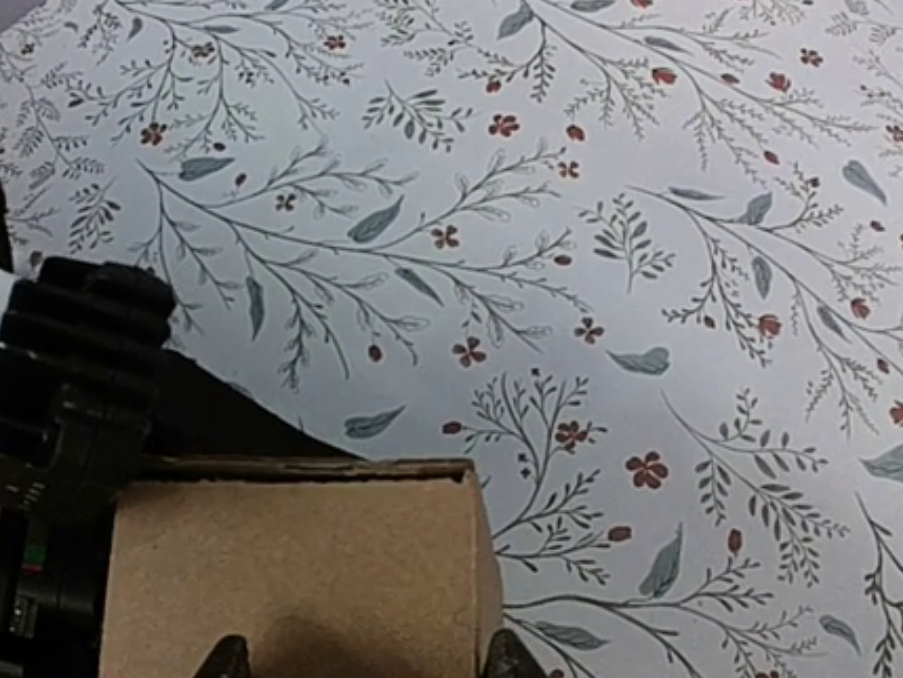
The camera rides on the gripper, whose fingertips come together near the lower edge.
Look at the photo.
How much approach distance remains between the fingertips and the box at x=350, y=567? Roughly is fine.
1 centimeter
